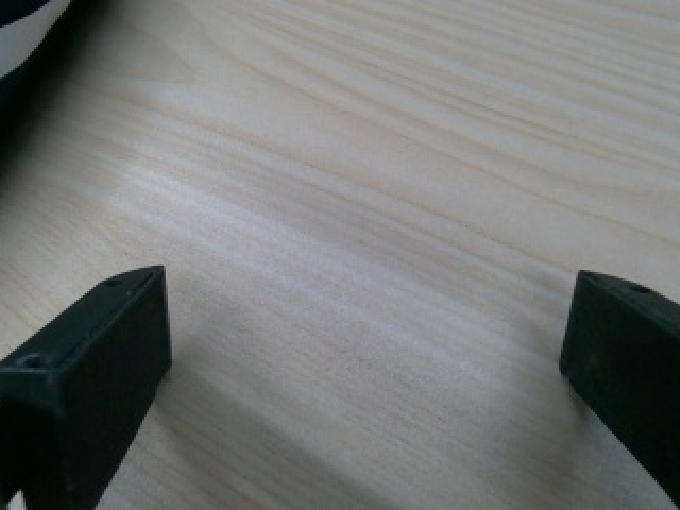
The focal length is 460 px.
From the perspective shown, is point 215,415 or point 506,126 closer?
point 215,415

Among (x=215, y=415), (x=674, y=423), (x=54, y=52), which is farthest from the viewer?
(x=54, y=52)

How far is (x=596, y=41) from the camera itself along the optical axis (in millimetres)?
156

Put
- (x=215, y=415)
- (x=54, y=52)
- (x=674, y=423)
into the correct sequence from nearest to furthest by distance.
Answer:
1. (x=674, y=423)
2. (x=215, y=415)
3. (x=54, y=52)

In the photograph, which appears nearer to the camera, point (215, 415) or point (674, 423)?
point (674, 423)

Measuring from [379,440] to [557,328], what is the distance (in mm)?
50

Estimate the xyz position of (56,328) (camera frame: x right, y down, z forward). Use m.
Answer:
(-0.040, 0.010, 0.062)

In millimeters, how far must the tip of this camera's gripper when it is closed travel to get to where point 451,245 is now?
27

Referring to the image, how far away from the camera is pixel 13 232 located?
0.118m

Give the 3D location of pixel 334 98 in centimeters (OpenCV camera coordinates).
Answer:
(-0.2, -4.8, 14.2)

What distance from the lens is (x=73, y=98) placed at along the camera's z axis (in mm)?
138

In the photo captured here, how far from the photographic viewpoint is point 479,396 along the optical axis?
0.103 m

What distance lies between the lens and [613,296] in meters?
0.079

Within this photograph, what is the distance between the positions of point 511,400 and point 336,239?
0.055 m

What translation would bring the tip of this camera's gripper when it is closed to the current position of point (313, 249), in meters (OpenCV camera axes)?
(-0.011, -0.008, 0.006)

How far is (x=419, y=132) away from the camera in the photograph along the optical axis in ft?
0.448

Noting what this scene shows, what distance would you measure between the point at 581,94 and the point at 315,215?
3.65 inches

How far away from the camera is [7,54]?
0.112 m

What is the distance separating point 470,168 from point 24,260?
0.398 feet

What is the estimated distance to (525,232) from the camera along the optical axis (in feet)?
0.402

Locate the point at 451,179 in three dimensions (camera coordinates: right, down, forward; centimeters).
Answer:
(3.1, -2.1, 12.9)

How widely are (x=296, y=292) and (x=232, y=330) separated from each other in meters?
0.018

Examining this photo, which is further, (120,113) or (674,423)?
(120,113)

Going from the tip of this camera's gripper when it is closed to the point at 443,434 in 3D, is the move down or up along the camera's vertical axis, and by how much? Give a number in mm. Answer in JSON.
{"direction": "down", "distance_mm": 32}

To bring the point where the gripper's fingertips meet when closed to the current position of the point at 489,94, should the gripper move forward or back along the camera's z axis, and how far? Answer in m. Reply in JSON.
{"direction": "forward", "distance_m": 0.032}

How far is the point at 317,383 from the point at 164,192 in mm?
66

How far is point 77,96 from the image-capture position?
0.456ft
